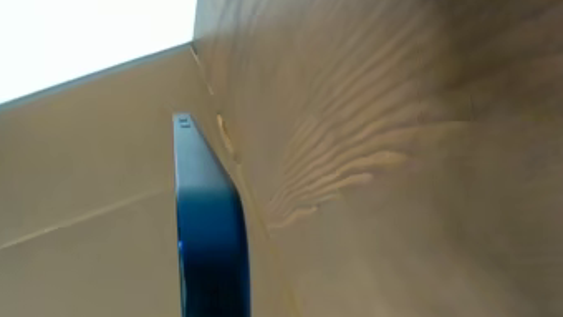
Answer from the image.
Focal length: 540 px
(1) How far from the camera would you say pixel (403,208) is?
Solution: approx. 16.0 inches
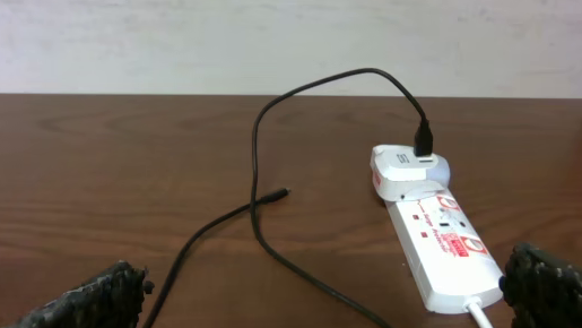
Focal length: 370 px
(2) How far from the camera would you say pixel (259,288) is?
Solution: approx. 11.5 inches
